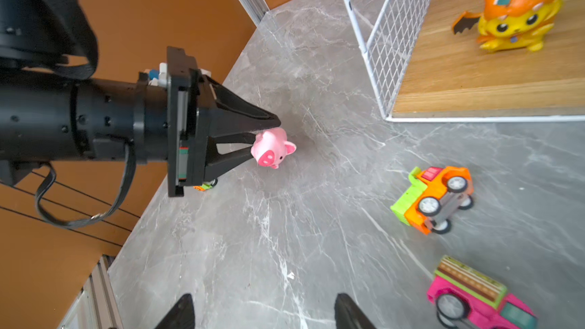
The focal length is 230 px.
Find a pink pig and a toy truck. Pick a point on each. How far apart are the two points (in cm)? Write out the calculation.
Pink pig: pixel (270, 148), depth ≈ 20.4 cm
Toy truck: pixel (441, 189), depth ≈ 15.6 cm
Gap in the image plane ≈ 11.9 cm
Depth gap = 20.4 - 15.6 = 4.8 cm
Straight-line distance = sqrt(gap in the image plane^2 + depth gap^2) = sqrt(11.9^2 + 4.8^2) = 12.8 cm
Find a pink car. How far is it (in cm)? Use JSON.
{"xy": [473, 302], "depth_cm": 12.6}
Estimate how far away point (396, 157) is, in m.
0.217
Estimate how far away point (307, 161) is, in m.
0.282
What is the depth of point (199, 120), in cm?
16.2
